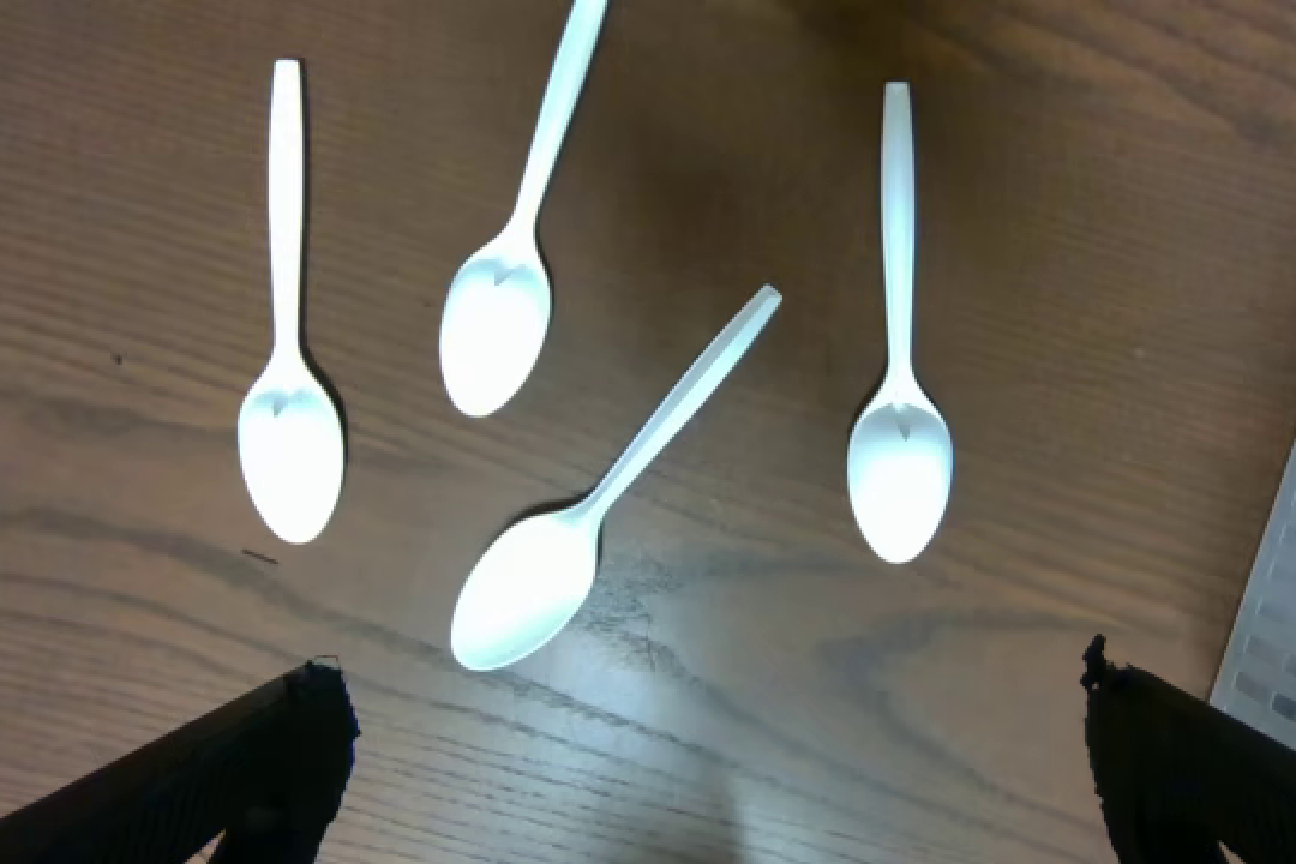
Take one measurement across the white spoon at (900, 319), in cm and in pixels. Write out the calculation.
Physical size ≈ 17.0 cm
Endpoints: (900, 85), (900, 562)
Apparent size = 562 − 85 = 477 px
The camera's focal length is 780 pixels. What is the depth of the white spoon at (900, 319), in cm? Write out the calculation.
Depth = focal length × physical size ÷ apparent size = 780 × 17.0 ÷ 477 = 27.8 cm
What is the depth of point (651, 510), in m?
0.28
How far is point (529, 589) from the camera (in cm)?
28.1
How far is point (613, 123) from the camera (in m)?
0.27
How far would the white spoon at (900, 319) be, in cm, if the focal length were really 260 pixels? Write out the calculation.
Depth = focal length × physical size ÷ apparent size = 260 × 17.0 ÷ 477 = 9.3 cm
